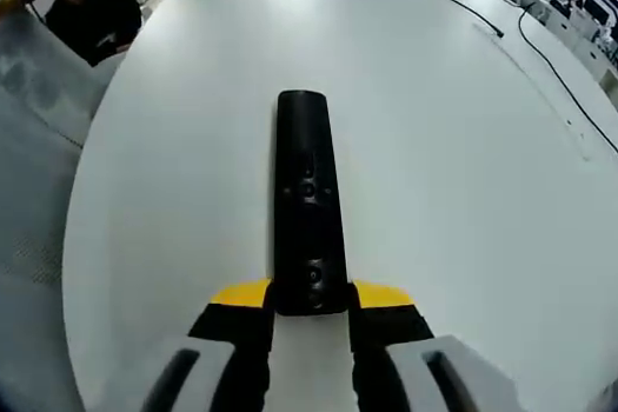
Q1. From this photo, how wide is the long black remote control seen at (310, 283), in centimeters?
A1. Something like 3.5 cm.

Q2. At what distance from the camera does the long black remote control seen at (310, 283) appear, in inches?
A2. 4.3 in or so.

